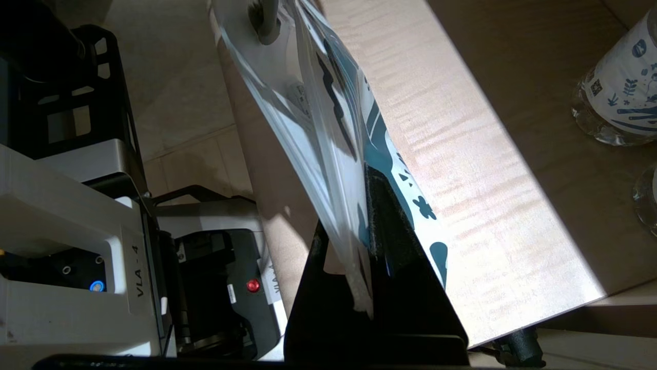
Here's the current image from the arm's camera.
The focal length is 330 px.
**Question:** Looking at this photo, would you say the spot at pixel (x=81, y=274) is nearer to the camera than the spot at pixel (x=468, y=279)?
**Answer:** no

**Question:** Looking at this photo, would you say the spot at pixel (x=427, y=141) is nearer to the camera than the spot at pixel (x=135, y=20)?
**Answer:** yes

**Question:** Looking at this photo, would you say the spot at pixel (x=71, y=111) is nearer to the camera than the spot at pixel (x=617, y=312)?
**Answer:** no

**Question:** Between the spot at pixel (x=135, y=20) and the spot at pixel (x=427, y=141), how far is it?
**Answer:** about 1.651 m

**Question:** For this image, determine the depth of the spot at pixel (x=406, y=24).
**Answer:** about 0.311 m

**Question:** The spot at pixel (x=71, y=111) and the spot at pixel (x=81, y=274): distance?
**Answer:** about 0.236 m

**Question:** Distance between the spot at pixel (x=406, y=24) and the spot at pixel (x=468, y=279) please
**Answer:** about 0.233 m

